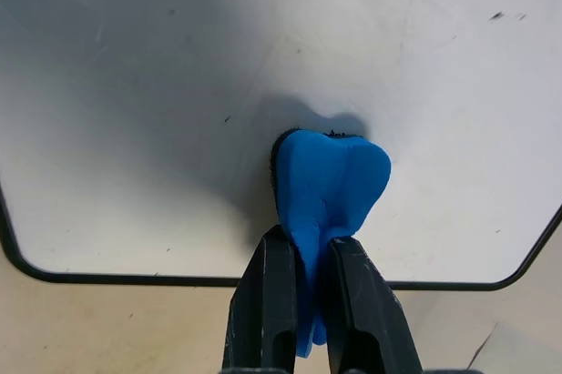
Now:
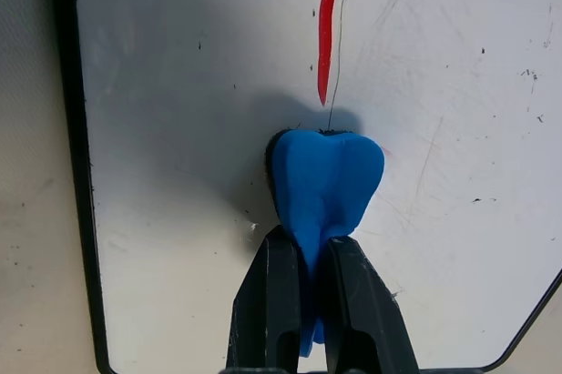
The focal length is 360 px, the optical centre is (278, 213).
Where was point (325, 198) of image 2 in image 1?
moved
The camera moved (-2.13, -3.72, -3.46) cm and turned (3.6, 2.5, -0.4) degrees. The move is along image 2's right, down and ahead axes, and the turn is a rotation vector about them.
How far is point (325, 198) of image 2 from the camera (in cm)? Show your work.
Same point in image 1: it moved, so can't triangulate
Depth by eye: about 11.0 cm
